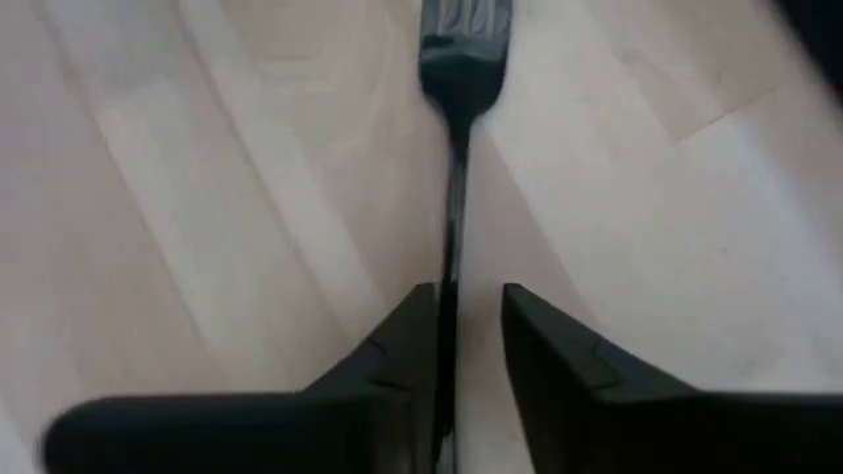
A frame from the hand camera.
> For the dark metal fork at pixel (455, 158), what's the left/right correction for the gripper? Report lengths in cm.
left: 0.1
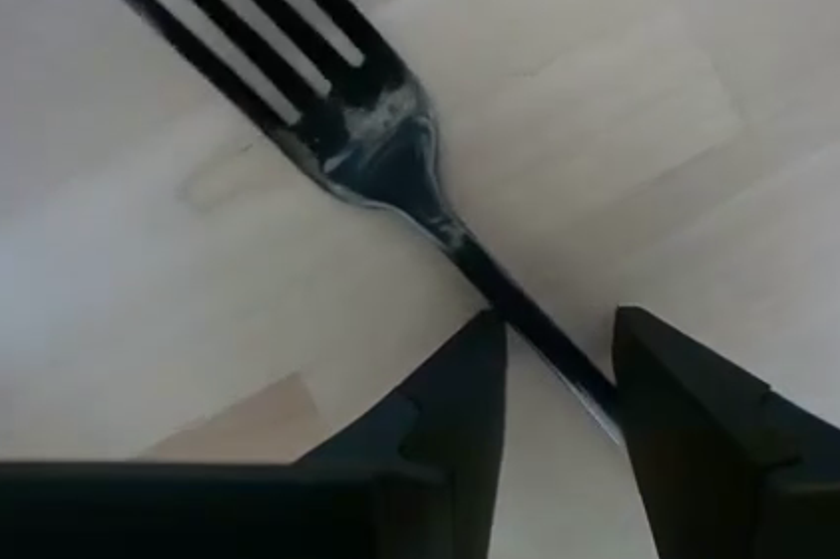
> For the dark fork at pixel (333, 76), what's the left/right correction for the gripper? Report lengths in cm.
left: 3.5
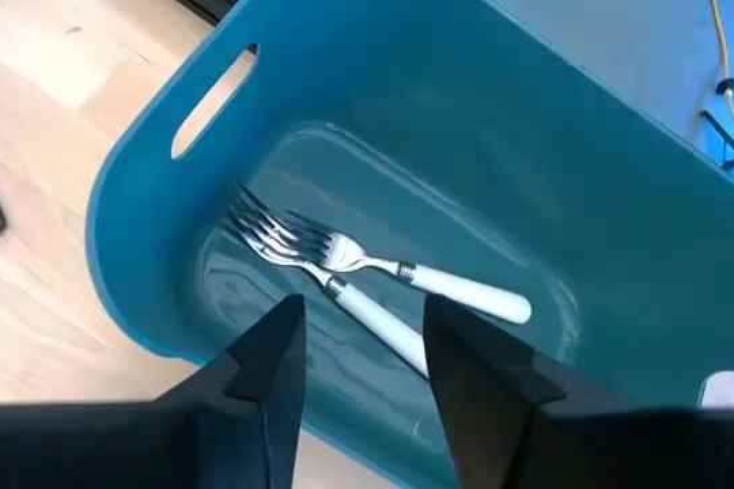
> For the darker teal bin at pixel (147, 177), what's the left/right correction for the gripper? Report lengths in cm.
left: 7.3
